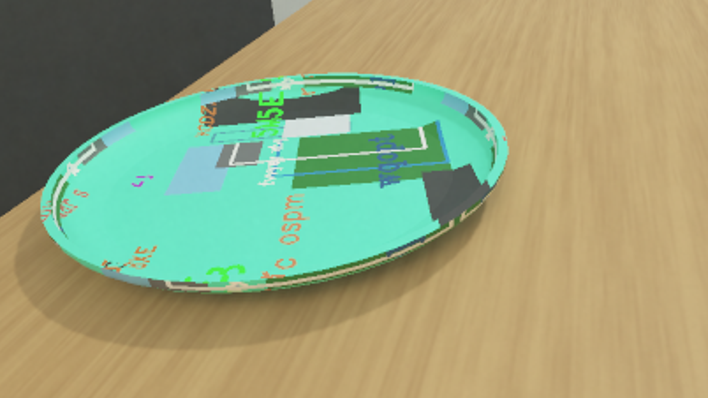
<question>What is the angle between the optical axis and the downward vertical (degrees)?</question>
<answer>61</answer>
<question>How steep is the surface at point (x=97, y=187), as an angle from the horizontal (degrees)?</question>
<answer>21</answer>
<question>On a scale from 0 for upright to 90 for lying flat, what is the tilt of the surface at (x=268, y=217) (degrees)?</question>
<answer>90</answer>
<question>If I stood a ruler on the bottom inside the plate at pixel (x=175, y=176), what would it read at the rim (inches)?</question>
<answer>0.5</answer>
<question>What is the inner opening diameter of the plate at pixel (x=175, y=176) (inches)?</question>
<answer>7.1</answer>
